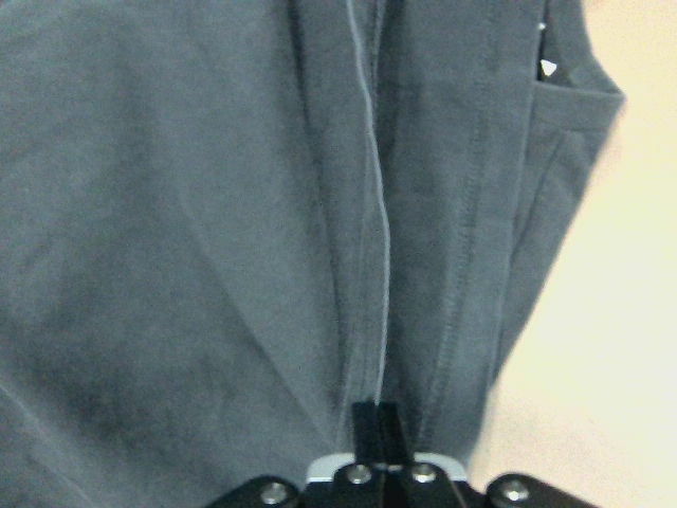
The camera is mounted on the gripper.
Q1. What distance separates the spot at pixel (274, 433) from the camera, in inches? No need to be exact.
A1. Approximately 8 in.

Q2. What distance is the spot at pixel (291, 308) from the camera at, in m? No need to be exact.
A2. Approximately 0.19 m.

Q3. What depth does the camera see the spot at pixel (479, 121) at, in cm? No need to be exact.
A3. Around 21 cm.

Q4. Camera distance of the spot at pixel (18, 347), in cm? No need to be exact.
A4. The camera is 19 cm from the spot at pixel (18, 347).

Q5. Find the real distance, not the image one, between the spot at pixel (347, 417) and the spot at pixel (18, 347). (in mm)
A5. Around 132 mm, point to point.

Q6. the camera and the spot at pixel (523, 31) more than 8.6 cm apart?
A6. Yes

